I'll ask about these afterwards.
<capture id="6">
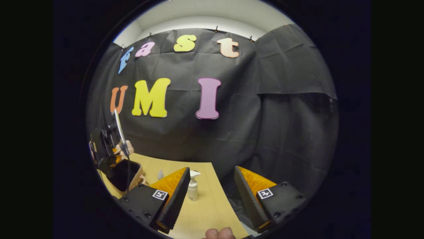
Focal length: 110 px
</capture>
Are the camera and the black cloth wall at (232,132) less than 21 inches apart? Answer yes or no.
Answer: No.
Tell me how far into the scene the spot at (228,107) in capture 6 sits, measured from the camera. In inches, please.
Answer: 31.0
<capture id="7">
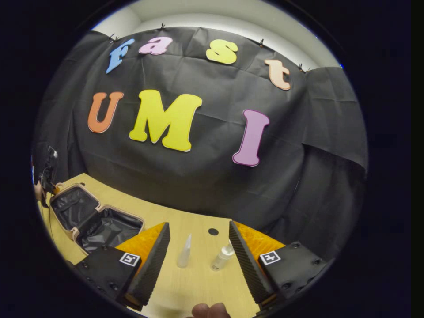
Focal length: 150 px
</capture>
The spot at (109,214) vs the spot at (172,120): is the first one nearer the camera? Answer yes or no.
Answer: Yes.
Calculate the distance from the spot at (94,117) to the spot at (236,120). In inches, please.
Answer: 33.0
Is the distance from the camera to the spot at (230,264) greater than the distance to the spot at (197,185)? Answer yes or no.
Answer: No.
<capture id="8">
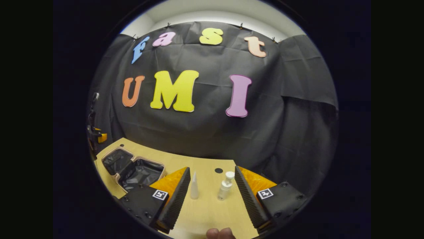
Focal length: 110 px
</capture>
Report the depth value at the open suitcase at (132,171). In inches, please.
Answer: 18.8
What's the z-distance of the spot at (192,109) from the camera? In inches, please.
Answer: 28.7
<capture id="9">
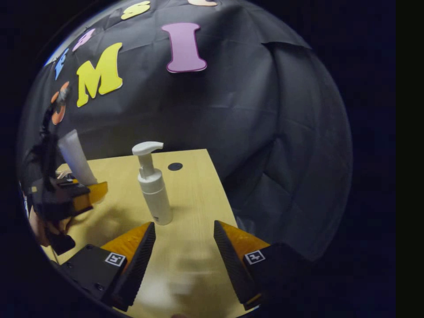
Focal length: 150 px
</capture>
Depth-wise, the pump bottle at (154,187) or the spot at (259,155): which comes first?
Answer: pump bottle at (154,187)
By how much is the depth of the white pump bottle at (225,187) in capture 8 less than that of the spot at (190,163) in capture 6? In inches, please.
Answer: 16.4
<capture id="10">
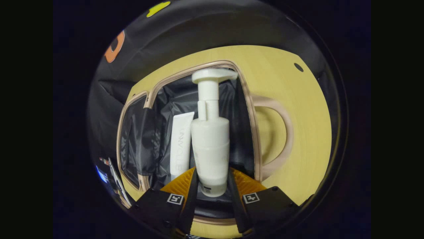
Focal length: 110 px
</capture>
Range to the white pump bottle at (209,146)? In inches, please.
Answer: 4.0
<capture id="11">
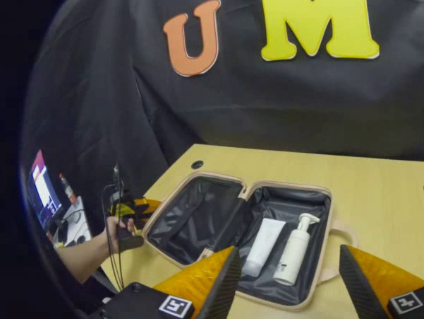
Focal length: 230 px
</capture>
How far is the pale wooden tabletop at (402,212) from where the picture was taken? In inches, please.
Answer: 16.2
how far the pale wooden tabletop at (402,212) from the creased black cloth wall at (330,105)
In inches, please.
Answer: 16.2
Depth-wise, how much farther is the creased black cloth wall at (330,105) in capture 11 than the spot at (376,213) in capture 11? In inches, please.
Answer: 6.7
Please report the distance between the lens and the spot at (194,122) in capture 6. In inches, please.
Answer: 30.1
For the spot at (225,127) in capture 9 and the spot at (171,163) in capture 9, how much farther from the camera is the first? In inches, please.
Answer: 4.3
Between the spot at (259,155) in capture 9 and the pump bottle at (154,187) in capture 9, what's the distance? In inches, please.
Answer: 27.7
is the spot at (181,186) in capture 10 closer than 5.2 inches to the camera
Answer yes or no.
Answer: Yes.
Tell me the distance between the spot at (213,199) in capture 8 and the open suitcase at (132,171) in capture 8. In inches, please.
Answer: 19.5
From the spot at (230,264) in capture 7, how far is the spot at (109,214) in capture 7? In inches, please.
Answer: 23.1
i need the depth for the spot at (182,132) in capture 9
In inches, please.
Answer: 26.4
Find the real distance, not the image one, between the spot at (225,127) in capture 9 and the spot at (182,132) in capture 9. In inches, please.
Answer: 8.0
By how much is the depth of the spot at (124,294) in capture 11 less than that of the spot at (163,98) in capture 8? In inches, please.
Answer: 24.0
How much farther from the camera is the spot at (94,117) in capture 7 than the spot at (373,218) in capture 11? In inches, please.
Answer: 7.9
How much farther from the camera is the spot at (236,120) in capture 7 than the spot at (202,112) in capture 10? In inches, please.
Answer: 24.3
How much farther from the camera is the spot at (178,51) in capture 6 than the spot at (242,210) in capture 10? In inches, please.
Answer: 22.6
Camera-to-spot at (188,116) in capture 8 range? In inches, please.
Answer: 29.0
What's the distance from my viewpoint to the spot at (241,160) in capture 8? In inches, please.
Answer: 33.5
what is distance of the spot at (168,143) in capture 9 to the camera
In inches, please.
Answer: 26.8
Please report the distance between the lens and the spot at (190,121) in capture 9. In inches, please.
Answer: 25.6
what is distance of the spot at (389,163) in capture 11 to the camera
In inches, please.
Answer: 22.1
